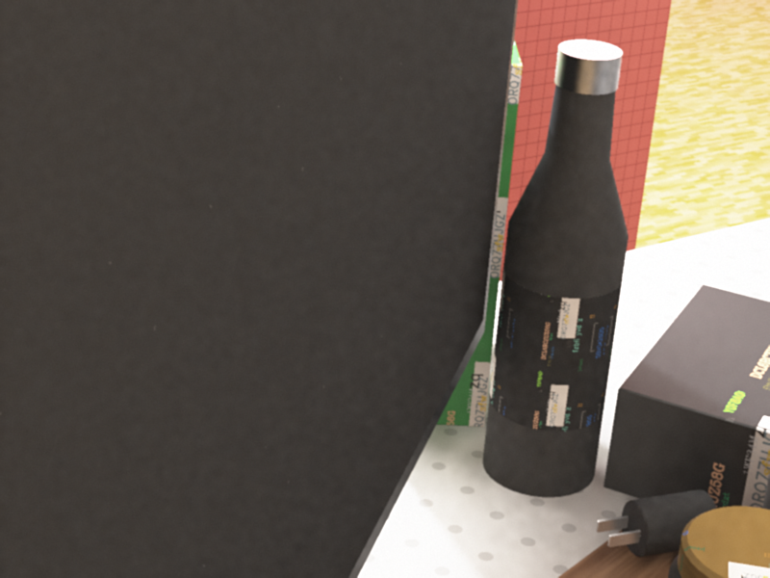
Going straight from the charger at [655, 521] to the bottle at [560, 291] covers twelve centimetres.
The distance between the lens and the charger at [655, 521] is seventy-eight centimetres.
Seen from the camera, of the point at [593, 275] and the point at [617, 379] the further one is the point at [617, 379].
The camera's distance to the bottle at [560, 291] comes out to seventy-eight centimetres.
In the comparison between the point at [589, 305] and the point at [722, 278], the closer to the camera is the point at [589, 305].
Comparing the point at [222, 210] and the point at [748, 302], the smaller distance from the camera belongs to the point at [222, 210].
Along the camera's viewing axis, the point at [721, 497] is eighty-two centimetres out.
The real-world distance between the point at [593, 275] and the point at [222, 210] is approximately forty centimetres.
